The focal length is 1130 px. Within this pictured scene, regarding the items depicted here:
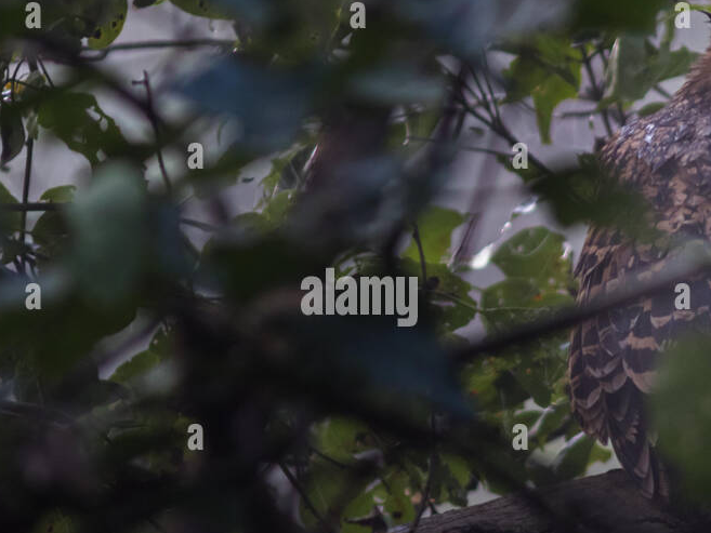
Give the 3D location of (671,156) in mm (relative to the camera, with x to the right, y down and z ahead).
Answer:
(731, -254, 2642)

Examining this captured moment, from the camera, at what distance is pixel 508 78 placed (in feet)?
7.06

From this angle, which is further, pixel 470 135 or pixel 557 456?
pixel 557 456

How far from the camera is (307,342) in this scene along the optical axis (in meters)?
0.56

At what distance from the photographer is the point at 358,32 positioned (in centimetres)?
55

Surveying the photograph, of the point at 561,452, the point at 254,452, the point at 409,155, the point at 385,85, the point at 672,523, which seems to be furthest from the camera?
the point at 561,452

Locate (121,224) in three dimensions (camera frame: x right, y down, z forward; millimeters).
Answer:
(-101, -18, 490)

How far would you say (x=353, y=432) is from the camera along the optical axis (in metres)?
2.01

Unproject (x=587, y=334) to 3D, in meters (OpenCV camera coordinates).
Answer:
(0.47, 0.14, 2.31)

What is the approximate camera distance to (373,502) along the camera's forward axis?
212 cm

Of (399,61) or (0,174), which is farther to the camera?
(0,174)

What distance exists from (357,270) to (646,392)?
0.74 m

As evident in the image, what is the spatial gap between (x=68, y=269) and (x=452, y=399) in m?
0.19

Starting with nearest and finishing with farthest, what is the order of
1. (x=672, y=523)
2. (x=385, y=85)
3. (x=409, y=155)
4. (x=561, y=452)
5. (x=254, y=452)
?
(x=385, y=85), (x=254, y=452), (x=409, y=155), (x=672, y=523), (x=561, y=452)

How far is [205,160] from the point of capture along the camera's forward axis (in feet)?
4.64

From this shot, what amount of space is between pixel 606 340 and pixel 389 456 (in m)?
1.52

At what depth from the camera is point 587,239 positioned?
268 cm

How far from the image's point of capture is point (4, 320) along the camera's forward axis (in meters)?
0.54

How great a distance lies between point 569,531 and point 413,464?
132cm

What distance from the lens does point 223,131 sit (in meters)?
1.70

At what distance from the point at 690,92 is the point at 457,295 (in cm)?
162

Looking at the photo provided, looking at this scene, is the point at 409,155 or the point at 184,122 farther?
the point at 409,155

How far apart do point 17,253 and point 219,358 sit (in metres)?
1.11
